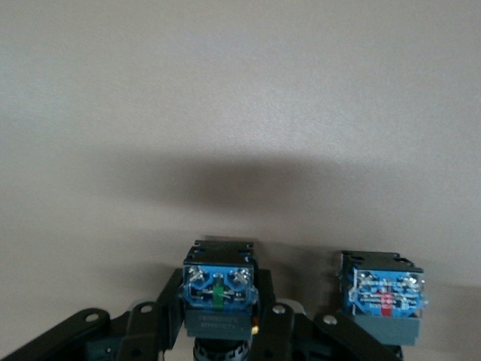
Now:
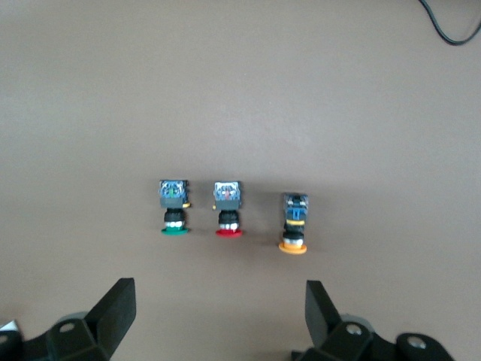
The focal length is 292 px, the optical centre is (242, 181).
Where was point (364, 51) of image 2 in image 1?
out of view
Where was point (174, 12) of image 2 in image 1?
out of view
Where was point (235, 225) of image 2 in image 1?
out of view
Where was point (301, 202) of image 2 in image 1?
out of view
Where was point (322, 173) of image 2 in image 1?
out of view
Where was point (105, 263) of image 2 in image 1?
out of view
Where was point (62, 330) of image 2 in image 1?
on the gripper
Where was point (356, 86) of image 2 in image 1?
out of view
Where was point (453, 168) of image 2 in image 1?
out of view
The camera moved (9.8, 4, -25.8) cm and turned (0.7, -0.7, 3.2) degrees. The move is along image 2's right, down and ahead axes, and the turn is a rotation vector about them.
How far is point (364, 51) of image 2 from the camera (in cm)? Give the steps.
Same point in image 1: out of view, so can't triangulate
Depth by eye ≈ 39.2 cm
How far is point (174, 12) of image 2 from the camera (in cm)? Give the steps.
Same point in image 1: out of view, so can't triangulate
Depth by eye ≈ 41.0 cm
